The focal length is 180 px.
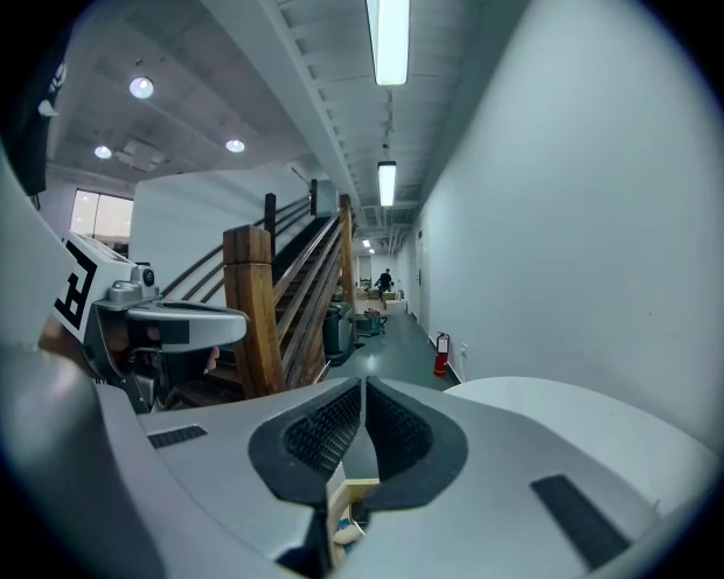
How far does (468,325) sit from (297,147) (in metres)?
3.618

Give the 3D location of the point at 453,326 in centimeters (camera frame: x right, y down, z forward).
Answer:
(94.4, 37.8, 167.7)

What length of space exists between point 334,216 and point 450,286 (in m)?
1.654

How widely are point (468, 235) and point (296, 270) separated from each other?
1357 mm

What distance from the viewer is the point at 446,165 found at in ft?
5.014

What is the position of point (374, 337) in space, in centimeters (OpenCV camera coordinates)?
(22.1, 88.0, 312.7)

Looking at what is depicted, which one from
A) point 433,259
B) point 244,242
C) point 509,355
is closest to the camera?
point 244,242

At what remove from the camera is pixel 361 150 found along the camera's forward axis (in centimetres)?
189.0

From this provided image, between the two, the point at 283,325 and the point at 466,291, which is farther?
the point at 466,291

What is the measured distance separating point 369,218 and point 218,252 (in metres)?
3.285

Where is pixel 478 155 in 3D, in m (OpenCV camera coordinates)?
(0.804, -0.939, 0.924)

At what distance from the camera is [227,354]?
1.455 m

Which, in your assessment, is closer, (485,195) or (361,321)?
(485,195)

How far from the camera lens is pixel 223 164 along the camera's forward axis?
71.04 inches

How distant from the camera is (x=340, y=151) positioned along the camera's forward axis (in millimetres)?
1799

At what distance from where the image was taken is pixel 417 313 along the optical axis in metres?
3.928

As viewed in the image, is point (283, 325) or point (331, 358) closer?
point (283, 325)

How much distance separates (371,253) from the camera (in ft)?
16.847

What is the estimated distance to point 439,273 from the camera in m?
2.146

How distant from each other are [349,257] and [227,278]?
216.8 centimetres

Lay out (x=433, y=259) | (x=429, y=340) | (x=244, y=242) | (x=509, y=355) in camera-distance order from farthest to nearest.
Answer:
(x=429, y=340) > (x=433, y=259) > (x=509, y=355) > (x=244, y=242)

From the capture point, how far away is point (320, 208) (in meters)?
5.140

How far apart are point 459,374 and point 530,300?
3.682 ft
